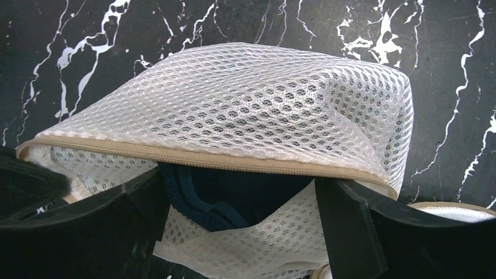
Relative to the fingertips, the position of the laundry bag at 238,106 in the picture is higher.
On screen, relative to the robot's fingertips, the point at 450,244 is lower.
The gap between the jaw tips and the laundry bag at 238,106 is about 5.2 centimetres.
